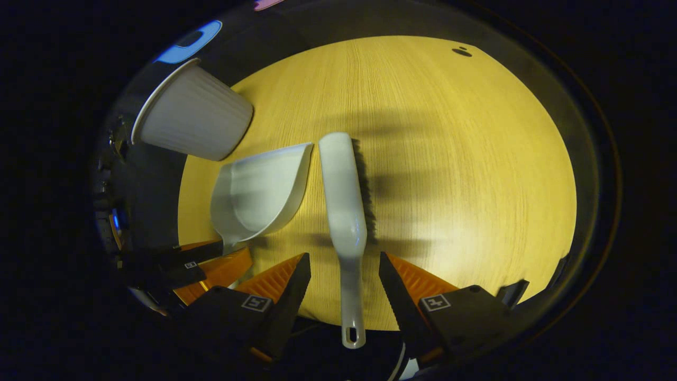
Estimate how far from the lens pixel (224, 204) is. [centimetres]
25.7 centimetres

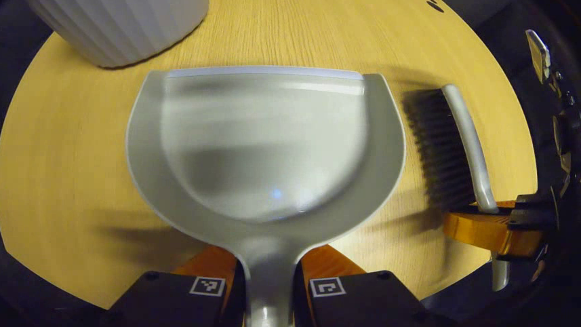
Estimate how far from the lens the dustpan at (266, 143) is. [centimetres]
15.1 centimetres

